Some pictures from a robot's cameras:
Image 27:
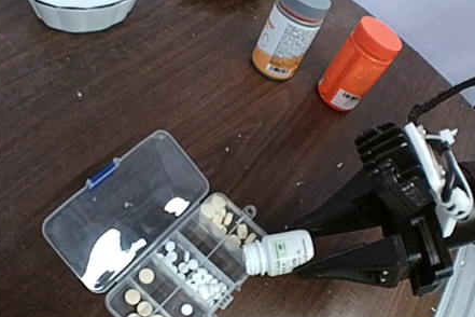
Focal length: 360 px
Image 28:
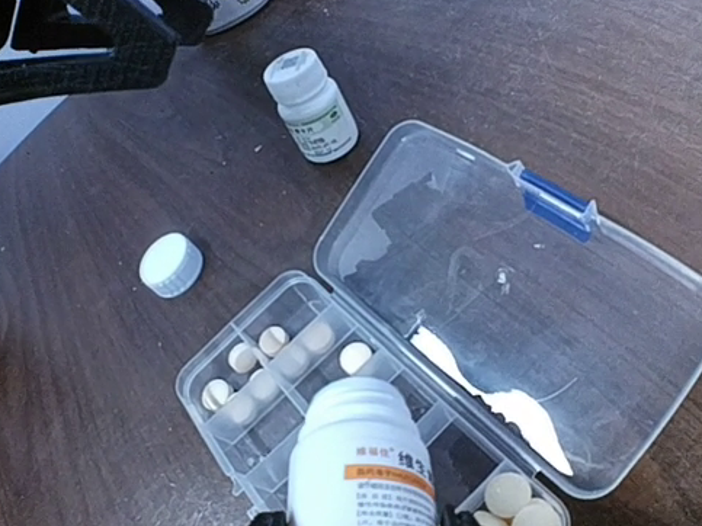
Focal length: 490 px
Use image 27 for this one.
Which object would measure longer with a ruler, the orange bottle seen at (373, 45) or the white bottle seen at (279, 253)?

orange bottle

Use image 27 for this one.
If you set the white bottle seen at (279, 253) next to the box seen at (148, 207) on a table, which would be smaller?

white bottle

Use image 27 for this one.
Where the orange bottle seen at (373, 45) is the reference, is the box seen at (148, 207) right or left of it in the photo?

left

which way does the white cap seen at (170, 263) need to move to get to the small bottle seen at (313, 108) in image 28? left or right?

right

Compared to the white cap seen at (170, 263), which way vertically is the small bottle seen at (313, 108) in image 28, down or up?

up

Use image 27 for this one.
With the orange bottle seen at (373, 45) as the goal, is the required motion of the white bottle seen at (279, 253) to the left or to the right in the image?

right

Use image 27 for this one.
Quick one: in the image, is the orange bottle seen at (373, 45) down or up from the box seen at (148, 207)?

up

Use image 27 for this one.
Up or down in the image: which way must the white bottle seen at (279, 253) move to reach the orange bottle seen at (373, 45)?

up

